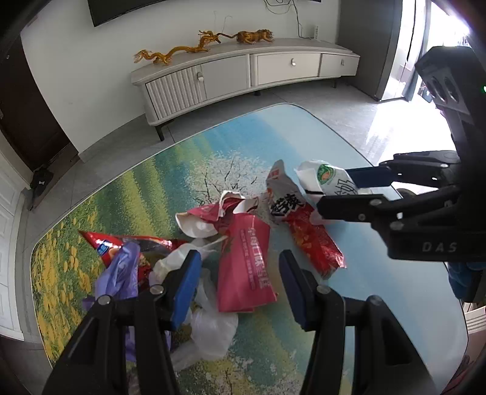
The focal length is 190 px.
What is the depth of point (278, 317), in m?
0.134
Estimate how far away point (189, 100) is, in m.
0.861
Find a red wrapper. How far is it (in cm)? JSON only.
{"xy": [245, 288], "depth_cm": 11.7}
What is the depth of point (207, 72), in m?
0.777
